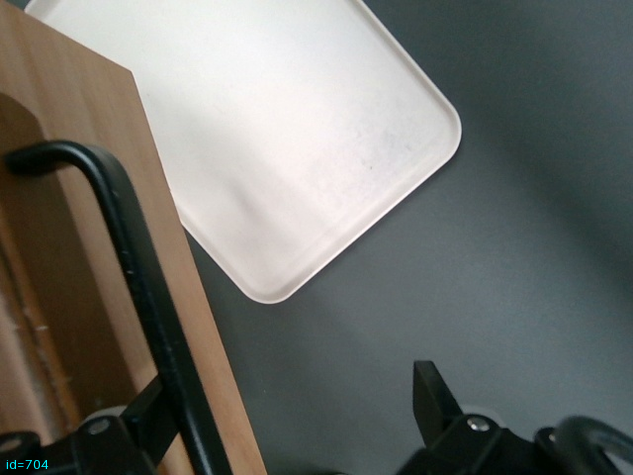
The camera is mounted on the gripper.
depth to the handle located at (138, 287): 113 millimetres
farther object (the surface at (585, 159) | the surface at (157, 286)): the surface at (585, 159)
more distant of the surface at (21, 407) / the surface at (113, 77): the surface at (113, 77)
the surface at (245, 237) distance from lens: 394 millimetres
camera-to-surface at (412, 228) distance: 377 millimetres
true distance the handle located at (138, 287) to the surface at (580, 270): 397 millimetres
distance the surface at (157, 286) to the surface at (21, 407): 48 millimetres
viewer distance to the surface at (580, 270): 367 millimetres
